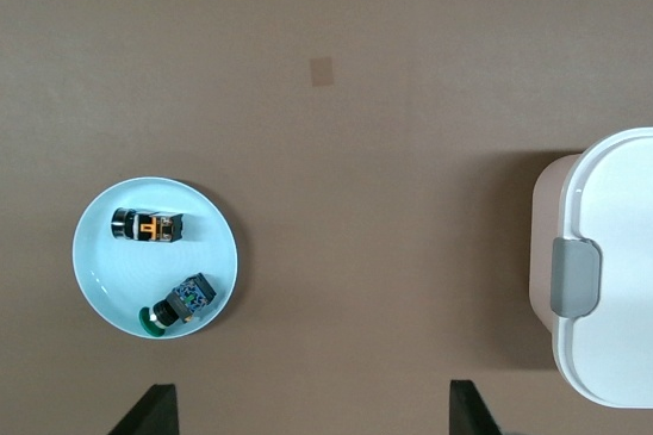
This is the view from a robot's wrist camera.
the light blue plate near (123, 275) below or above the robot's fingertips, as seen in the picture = above
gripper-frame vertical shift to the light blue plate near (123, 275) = 40 millimetres down
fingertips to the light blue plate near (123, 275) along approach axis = 368 millimetres
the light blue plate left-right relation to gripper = left
